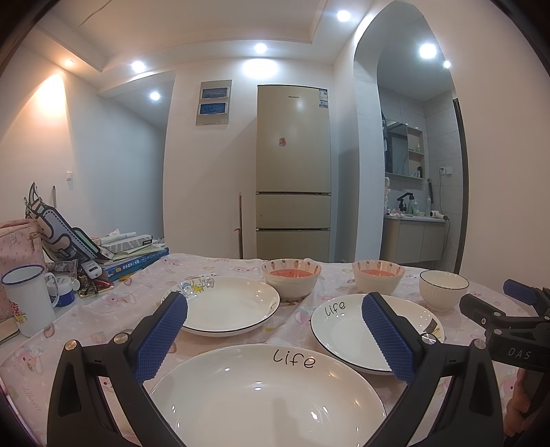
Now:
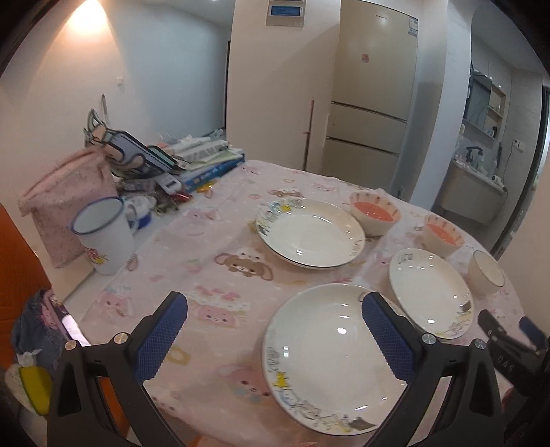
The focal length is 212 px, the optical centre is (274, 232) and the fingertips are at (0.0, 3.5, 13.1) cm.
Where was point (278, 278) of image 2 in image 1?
[182, 350]
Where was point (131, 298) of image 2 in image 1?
[42, 357]
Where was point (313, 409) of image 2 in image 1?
out of view
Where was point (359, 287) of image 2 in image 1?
[265, 345]
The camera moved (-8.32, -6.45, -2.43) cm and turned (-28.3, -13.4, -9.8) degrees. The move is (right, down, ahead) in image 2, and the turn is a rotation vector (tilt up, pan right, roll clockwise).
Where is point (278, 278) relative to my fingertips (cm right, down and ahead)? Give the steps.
Same point in image 1: (182, 350)
Lens distortion: too large to triangulate
Depth ≈ 32.3 cm
Right of the camera ≈ 0.5 cm
Down from the camera ≈ 7.2 cm
From the fingertips = (right, down, depth) - fingertips = (0.5, 7.2, 32.3) - (0.0, 3.5, 13.1) = (0.5, 3.7, 19.2) cm
Would closing now pinch that exact spot? no
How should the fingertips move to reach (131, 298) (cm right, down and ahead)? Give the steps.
Same point in image 1: (42, 357)
Lens distortion: too large to triangulate
Depth ≈ 25.4 cm
Right of the camera ≈ -21.6 cm
Down from the camera ≈ 10.0 cm
From the fingertips = (right, down, depth) - fingertips = (-21.6, 10.0, 25.4) - (0.0, 3.5, 13.1) = (-21.6, 6.5, 12.3) cm
Would closing now pinch that exact spot? no
